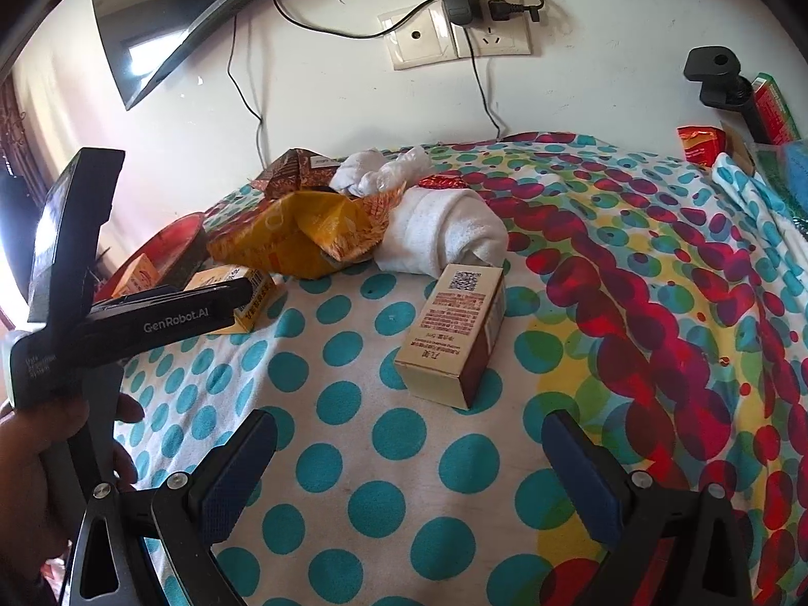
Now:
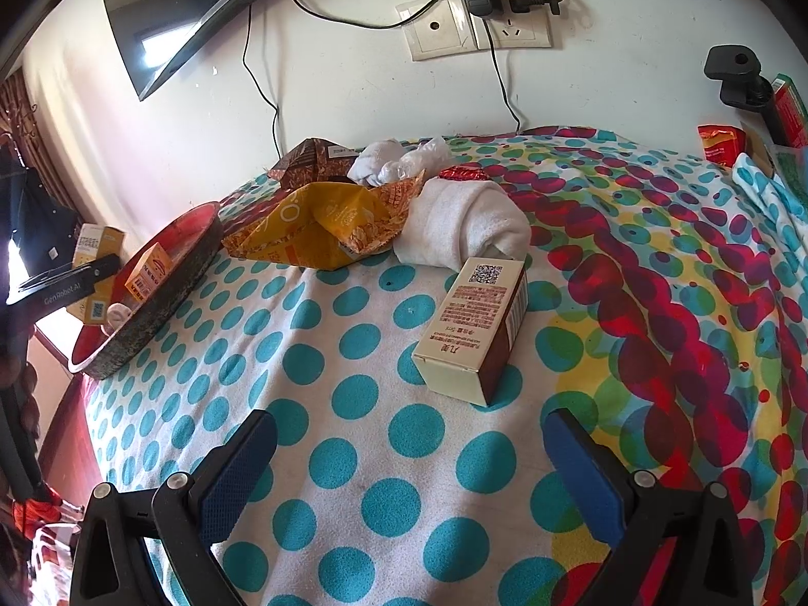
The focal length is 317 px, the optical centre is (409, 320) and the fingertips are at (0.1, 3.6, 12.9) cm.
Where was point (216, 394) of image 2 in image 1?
[204, 403]
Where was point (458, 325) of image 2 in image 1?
[439, 332]
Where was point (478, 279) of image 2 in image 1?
[457, 286]
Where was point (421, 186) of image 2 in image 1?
[401, 196]
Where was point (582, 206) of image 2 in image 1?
[560, 210]
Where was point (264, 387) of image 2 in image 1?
[250, 395]
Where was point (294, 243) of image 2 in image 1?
[278, 251]
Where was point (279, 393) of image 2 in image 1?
[264, 401]
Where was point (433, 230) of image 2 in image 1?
[411, 238]
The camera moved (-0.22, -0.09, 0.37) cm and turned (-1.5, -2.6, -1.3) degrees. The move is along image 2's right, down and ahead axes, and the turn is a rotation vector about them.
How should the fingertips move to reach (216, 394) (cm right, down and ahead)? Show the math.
In image 1: (204, 403)
Lens distortion: too large to triangulate
Depth ≈ 17.3 cm
Right of the camera ≈ -12.5 cm
Down from the camera ≈ 4.8 cm
Offset = (right, down, depth) - fingertips = (-12.5, 4.8, 17.3) - (0.1, 3.6, 12.9) = (-12.6, 1.2, 4.4) cm
Would the fingertips close on that exact spot? no
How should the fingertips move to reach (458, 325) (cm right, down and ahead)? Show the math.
In image 1: (439, 332)
Lens distortion: small
Corrected for the turn = (439, 332) rotated by (1.5, 2.6, 1.3) degrees = (453, 325)
Disparity in x = 453 - 458 = -5 px, too small to triangulate
Depth ≈ 12.1 cm
Right of the camera = (x - centre x) × depth / focal length = (458 - 409) × 12.1 / 317 = 1.9 cm
Down from the camera = (y - centre y) × depth / focal length = (325 - 320) × 12.1 / 317 = 0.2 cm
Offset = (right, down, depth) - fingertips = (1.9, 0.2, 12.1) - (0.1, 3.6, 12.9) = (1.8, -3.4, -0.8) cm
Would the fingertips close on that exact spot? no
